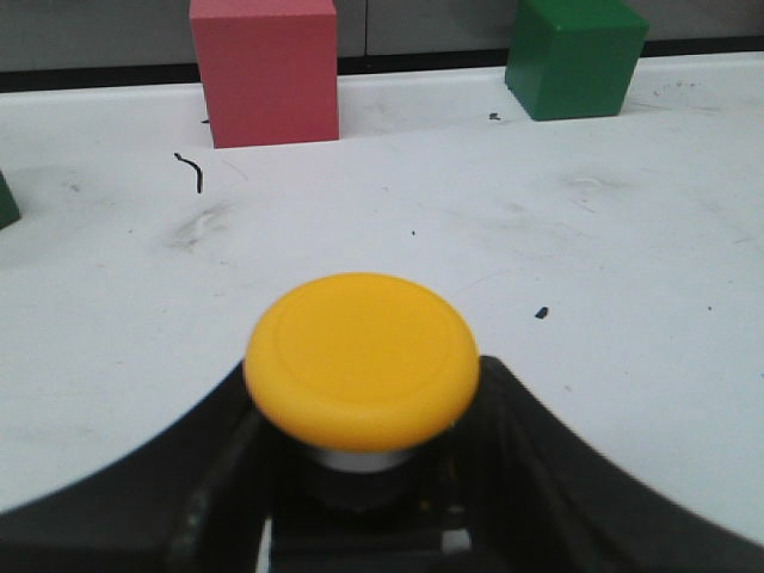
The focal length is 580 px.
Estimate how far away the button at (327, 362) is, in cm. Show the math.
Physical size: about 3.7 cm
Opposite edges: (244, 362), (478, 362)
Size in the image = 478 - 244 = 234 px
Distance from the camera = focal length * physical size / size in the image = 580 * 3.7 / 234 = 9.2 cm
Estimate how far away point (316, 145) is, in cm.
28.1
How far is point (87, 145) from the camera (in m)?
0.27
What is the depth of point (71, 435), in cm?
16.1
